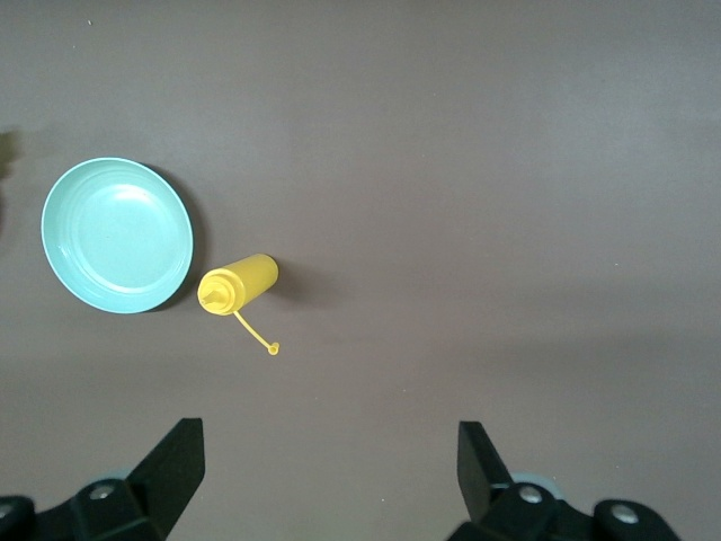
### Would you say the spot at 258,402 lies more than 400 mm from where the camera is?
yep

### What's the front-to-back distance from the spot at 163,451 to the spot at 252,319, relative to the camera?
460 mm

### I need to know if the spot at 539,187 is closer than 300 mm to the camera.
nope

